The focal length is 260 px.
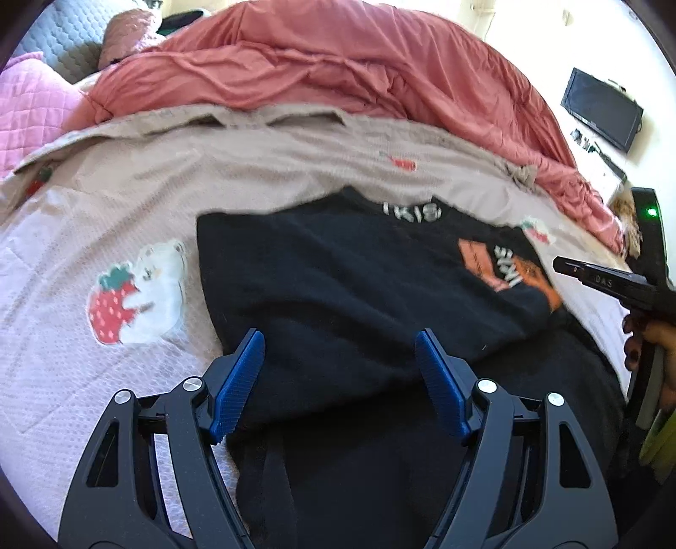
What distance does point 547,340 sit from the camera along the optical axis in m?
0.19

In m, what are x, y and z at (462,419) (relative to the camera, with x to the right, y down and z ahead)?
(0.037, 0.044, 0.061)

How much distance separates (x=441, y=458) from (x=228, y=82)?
547 mm

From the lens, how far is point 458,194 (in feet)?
1.23

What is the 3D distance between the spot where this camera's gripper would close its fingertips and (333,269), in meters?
0.05

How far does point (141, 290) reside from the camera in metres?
0.14

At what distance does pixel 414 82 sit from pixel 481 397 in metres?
0.65

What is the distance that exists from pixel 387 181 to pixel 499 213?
213 mm

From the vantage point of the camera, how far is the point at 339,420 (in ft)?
0.37

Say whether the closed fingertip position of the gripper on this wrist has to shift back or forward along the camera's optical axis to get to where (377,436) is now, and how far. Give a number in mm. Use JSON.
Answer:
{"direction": "back", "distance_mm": 20}

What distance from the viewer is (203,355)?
13.0 cm

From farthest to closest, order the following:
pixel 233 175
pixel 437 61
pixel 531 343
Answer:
pixel 437 61, pixel 233 175, pixel 531 343

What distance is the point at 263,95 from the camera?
37.5 centimetres

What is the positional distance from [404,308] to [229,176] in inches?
8.85

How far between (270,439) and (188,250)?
15.0 centimetres

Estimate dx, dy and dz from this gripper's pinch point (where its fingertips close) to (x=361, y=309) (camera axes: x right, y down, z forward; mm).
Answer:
(14, -13, 12)

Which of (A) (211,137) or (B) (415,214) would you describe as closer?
(B) (415,214)

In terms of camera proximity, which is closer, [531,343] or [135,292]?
[135,292]

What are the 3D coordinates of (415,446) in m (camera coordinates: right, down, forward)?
(0.041, 0.092, 0.109)

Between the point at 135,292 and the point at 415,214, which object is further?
the point at 415,214

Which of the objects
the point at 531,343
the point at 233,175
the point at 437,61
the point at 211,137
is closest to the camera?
the point at 531,343

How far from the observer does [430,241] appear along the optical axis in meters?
0.24

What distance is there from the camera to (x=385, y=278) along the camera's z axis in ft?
0.55

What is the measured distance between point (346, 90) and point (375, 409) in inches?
22.85

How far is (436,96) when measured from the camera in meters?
0.50

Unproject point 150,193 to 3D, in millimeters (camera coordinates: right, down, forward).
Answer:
(-190, -77, 206)

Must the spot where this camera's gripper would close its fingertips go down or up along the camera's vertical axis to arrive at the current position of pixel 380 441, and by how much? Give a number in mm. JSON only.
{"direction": "down", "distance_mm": 52}
